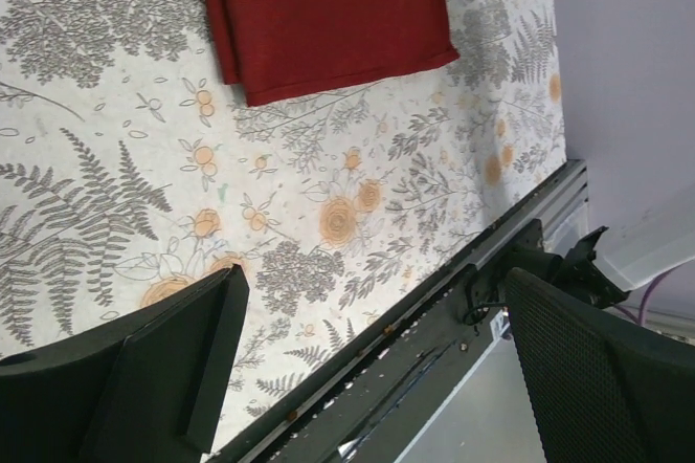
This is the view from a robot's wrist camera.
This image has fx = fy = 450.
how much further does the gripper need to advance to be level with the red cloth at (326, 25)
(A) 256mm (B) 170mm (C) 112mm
(A) 256mm
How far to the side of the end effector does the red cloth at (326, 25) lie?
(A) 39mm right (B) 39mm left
(B) 39mm left
